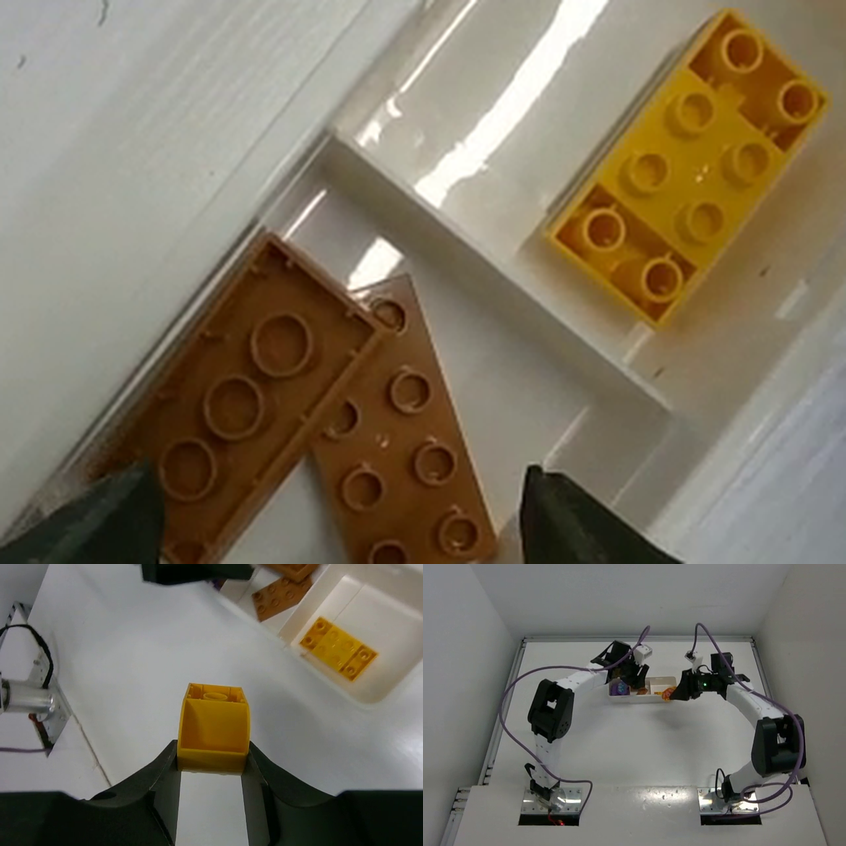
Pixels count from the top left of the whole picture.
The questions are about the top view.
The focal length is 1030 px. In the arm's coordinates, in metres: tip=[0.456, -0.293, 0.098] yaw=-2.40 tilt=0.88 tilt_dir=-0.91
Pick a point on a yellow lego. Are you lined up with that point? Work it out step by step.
Yellow lego: pixel (688, 168)
Spot straight below the gripper: (322, 455)
Offset right in the image: about 0.077 m
Offset up in the image: about 0.060 m
Image right, in the arm's axes = (cos(yaw), sin(yaw)) = (cos(-2.40), sin(-2.40)) = (-0.737, -0.675)
Image up, in the arm's axes = (-sin(yaw), cos(yaw)) = (0.675, -0.737)
Move = offset right * image right + offset up * image up = 0.077 * (-0.737, -0.675) + 0.060 * (0.675, -0.737) = (-0.016, -0.096) m
Target = tip + move = (0.456, -0.293) + (-0.016, -0.096) = (0.440, -0.389) m
Distance to move = sqrt((-0.016)^2 + (-0.096)^2) = 0.097 m
Lined up (within 0.02 m)? 0.097 >= 0.02, so no
